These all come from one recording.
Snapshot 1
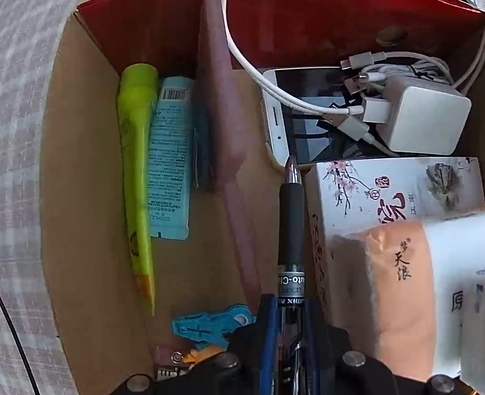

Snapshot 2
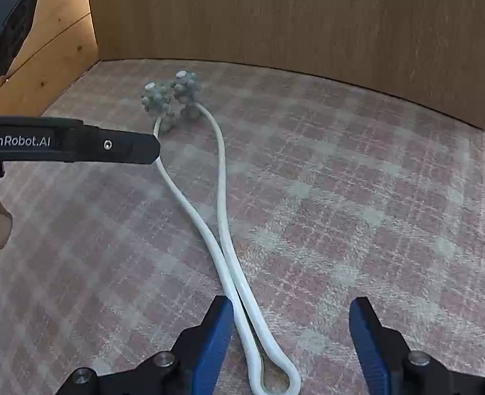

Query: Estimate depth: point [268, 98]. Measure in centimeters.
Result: 24.5
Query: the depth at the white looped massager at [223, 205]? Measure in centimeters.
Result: 18.4
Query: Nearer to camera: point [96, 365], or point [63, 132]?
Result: point [63, 132]
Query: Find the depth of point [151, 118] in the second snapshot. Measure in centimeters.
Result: 26.8
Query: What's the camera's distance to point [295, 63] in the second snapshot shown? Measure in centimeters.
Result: 25.5
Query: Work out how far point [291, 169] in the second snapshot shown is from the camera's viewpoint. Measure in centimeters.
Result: 19.2
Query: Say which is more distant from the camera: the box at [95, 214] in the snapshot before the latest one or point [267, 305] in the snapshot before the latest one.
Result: box at [95, 214] in the snapshot before the latest one
